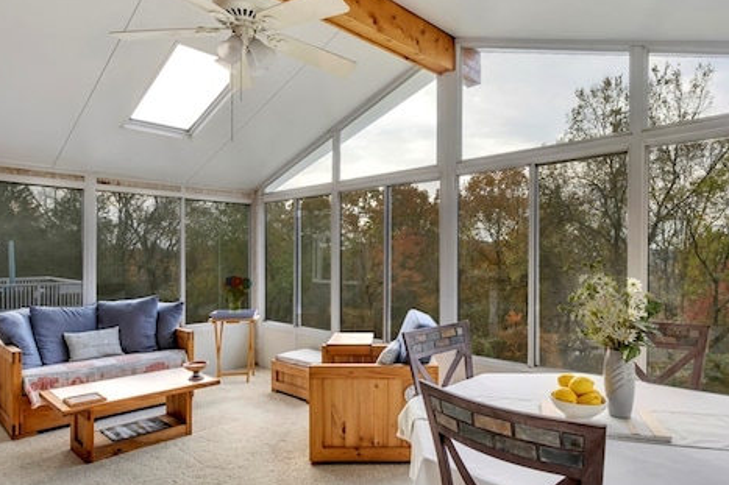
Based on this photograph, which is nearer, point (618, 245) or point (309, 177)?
point (618, 245)

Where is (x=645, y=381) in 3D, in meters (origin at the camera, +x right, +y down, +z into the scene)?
(1.53, 0.76, 2.45)

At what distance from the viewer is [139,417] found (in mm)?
4130

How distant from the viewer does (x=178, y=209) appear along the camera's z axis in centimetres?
569

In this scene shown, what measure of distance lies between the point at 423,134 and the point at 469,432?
11.8ft

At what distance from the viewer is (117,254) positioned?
5222 mm

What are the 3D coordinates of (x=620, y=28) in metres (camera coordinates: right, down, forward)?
(1.70, -1.42, 3.09)

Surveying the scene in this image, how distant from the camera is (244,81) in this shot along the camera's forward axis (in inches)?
107

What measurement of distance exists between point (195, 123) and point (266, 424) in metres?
3.01

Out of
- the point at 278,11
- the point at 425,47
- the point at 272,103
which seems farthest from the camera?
the point at 272,103

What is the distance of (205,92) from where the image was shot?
173 inches

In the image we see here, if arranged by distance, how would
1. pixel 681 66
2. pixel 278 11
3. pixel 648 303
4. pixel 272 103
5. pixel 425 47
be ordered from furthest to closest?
pixel 272 103
pixel 425 47
pixel 681 66
pixel 278 11
pixel 648 303

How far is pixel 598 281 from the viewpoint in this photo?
1762 millimetres

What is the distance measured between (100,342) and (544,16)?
4.62m

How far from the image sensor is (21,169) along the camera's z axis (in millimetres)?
4611

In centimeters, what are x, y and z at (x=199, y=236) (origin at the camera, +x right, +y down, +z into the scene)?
(-204, -7, 585)

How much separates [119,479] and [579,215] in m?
3.64

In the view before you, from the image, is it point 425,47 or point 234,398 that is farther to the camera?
point 234,398

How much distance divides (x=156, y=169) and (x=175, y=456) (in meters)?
3.16

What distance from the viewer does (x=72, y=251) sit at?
4918 millimetres

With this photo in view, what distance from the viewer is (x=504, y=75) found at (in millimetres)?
3879

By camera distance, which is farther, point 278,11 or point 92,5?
point 92,5

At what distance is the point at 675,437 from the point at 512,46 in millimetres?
3208
